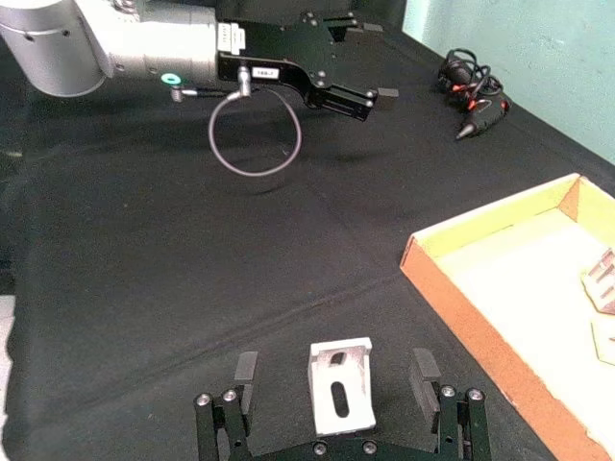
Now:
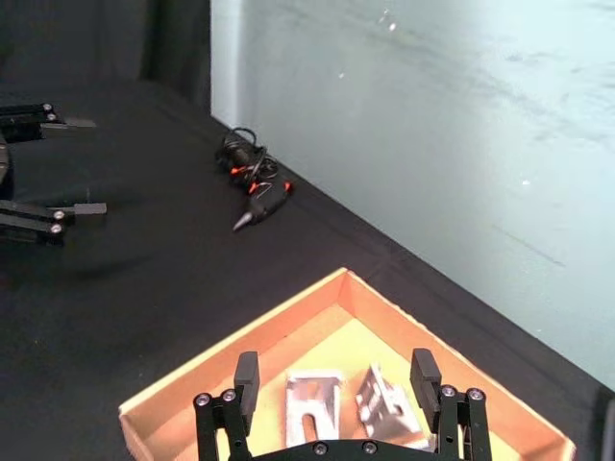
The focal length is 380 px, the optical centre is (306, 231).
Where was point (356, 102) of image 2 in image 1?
[571, 27]
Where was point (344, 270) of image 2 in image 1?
[576, 175]
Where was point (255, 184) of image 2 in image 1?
[474, 102]
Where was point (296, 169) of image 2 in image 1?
hidden
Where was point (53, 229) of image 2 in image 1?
[367, 103]
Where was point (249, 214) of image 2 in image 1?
[471, 126]
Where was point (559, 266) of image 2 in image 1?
out of view
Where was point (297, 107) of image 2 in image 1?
[493, 36]
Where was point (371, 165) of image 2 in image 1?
[574, 99]
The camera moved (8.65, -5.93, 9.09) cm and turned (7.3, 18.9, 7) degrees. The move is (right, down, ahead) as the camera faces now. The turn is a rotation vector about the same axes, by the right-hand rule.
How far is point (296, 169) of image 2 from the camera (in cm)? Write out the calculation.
Match in image 1: hidden, so can't triangulate
Depth ≈ 92.4 cm
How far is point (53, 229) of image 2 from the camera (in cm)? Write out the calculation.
Match in image 1: (367, 103)
Lens distortion: small
Without the rotation = (367, 103) rotated by (-7.3, -18.9, -7) degrees = (228, 156)
Parallax in x = 228 - 53 = 175 px
Pixels from centre = 228 - 306 = -78 px
Depth = (focal length * move right - pixels from centre * move ahead) / parallax = (380 * 8.65 - (-78) * 9.09) / 175 = (3287 - (-709.02)) / 175 = 3996.02 / 175 = 22.8 cm
